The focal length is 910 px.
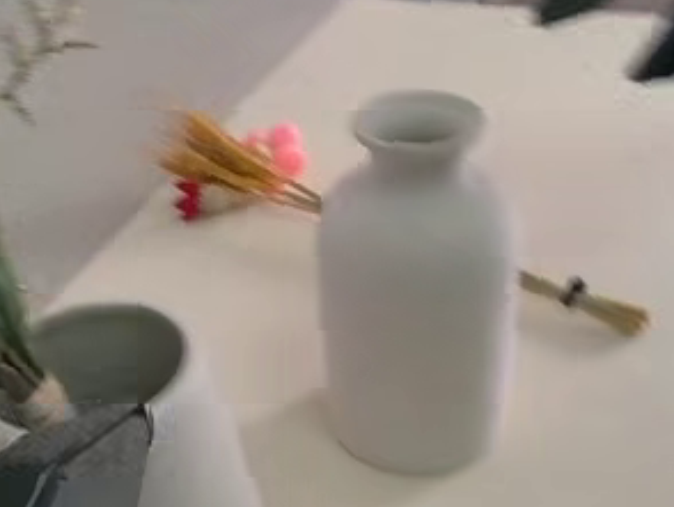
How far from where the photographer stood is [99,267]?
1.651 feet

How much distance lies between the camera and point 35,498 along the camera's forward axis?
2.78 inches

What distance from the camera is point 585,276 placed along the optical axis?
0.466m

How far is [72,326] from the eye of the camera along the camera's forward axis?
0.779ft

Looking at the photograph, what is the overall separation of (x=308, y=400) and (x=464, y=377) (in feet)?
0.292

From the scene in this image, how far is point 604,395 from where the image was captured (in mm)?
392

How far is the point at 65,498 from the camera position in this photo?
2.91 inches

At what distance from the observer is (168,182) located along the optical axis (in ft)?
1.898

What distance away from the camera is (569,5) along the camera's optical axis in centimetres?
42.1

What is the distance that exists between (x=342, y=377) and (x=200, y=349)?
13.4cm

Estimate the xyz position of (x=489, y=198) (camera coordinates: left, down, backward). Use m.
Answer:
(-0.053, -0.019, -0.320)

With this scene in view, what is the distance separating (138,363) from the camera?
0.241 meters

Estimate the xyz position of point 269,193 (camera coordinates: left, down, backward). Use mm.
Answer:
(39, -33, -530)

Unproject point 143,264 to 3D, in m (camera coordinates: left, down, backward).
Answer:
(0.106, 0.007, -0.503)

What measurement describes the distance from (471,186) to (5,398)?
6.69 inches
